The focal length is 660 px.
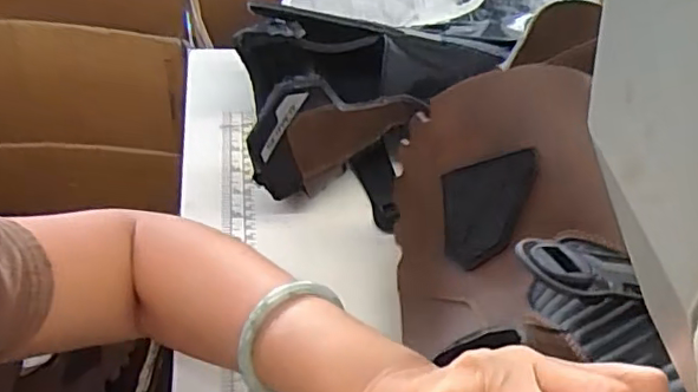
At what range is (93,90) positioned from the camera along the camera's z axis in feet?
3.472

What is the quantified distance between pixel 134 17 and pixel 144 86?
0.137m

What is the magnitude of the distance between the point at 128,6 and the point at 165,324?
0.887 meters

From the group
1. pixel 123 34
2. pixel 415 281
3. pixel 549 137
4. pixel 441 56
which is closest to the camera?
pixel 549 137

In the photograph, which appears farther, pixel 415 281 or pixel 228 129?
pixel 228 129

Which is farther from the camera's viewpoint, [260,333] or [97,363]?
[97,363]

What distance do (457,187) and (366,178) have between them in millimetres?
200

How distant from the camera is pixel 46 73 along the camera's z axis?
1042 millimetres

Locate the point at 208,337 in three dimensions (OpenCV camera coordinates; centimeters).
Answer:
(-7.3, 7.4, 34.7)

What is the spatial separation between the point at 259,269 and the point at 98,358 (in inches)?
38.14

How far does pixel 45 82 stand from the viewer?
1.048 m

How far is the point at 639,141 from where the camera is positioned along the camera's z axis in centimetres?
12.8

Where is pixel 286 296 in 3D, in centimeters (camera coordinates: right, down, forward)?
(-3.1, 5.0, 33.1)

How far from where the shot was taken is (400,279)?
44.1cm

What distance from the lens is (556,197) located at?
381mm

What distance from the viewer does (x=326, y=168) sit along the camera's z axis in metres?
0.509

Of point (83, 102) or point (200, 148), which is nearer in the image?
point (200, 148)

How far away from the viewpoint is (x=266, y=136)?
0.457 metres

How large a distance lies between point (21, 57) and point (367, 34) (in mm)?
709

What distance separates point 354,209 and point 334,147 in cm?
8.1

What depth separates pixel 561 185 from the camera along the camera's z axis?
0.376 m

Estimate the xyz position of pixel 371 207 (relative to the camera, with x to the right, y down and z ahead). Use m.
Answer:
(0.019, 0.009, 0.557)

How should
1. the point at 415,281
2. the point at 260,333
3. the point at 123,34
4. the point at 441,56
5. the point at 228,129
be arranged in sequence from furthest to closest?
the point at 123,34, the point at 228,129, the point at 441,56, the point at 415,281, the point at 260,333
